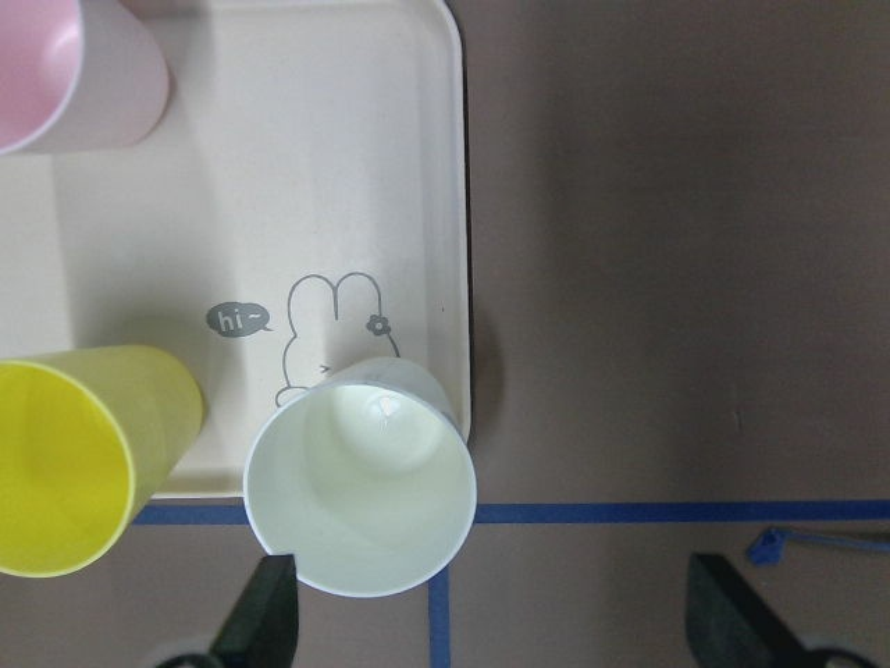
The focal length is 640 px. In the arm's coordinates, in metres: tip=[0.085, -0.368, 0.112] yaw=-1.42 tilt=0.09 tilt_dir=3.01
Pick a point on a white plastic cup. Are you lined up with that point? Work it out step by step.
White plastic cup: pixel (359, 479)
Spot straight below the gripper: (484, 416)
Error right in the picture ≈ -0.052 m
Error up in the picture ≈ -0.020 m
Picture right, in the arm's axes = (cos(yaw), sin(yaw)) = (cos(-1.42), sin(-1.42)) = (0.150, -0.989)
Picture up, in the arm's axes = (-sin(yaw), cos(yaw)) = (0.989, 0.150)
Move = error right * picture right + error up * picture up = -0.052 * (0.150, -0.989) + (-0.020) * (0.989, 0.150) = (-0.028, 0.048) m
Goal = tip + move = (0.085, -0.368) + (-0.028, 0.048) = (0.057, -0.320) m
Distance to move = sqrt((-0.028)^2 + 0.048^2) = 0.056 m
Lined up (within 0.02 m)? 0.056 >= 0.02, so no
